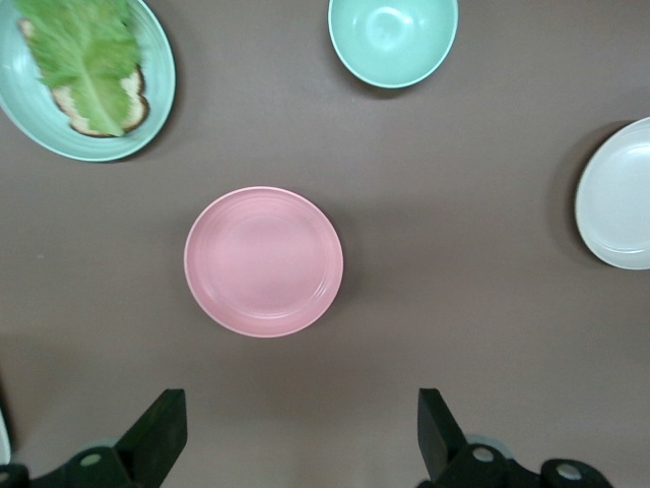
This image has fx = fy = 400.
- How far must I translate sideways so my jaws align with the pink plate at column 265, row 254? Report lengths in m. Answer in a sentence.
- It's 0.072 metres to the left.
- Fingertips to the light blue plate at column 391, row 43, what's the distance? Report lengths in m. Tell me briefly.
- About 0.416 metres straight-line.
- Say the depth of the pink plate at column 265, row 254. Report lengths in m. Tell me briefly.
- 0.515 metres.
